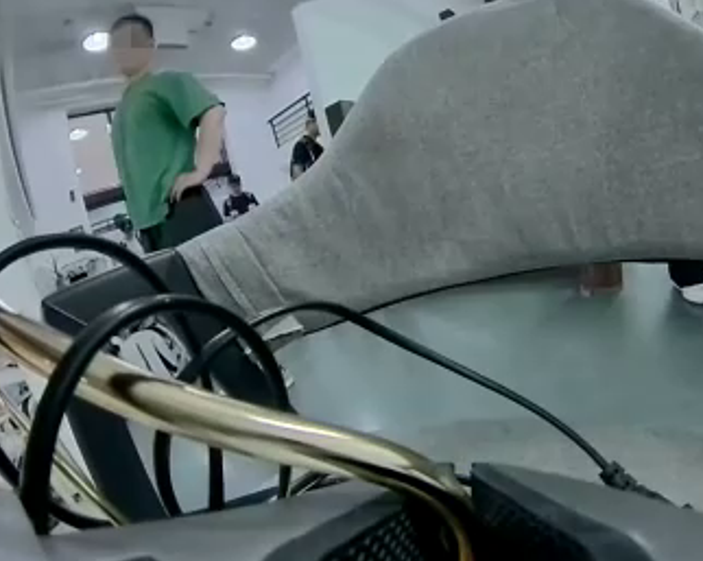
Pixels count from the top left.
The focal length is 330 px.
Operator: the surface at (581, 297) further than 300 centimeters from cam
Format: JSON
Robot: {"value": false}
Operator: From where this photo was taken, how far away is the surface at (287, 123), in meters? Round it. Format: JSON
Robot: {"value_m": 6.18}
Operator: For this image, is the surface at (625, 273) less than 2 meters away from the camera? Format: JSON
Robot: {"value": true}
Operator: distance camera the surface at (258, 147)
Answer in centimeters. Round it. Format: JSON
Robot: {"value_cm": 636}
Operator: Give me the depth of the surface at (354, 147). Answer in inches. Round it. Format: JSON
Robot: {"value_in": 12}
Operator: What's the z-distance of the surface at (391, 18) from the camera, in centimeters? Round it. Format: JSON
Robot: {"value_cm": 256}
